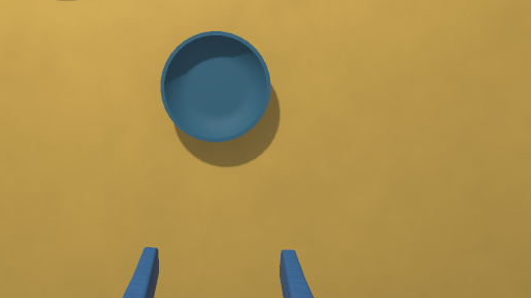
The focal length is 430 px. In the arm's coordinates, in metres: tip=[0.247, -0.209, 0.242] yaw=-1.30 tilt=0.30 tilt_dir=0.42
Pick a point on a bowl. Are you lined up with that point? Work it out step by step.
Bowl: pixel (215, 86)
Where the gripper would land: (232, 163)
Offset right in the picture: about -0.015 m
Offset up in the picture: about 0.061 m
Picture right, in the arm's axes = (cos(yaw), sin(yaw)) = (cos(-1.30), sin(-1.30)) = (0.267, -0.964)
Picture up, in the arm's axes = (-sin(yaw), cos(yaw)) = (0.964, 0.267)
Move = offset right * picture right + offset up * picture up = -0.015 * (0.267, -0.964) + 0.061 * (0.964, 0.267) = (0.055, 0.031) m
Goal = tip + move = (0.247, -0.209) + (0.055, 0.031) = (0.302, -0.178) m
Length of the move = sqrt(0.055^2 + 0.031^2) = 0.063 m
Lined up (within 0.02 m)? 0.063 >= 0.02, so no
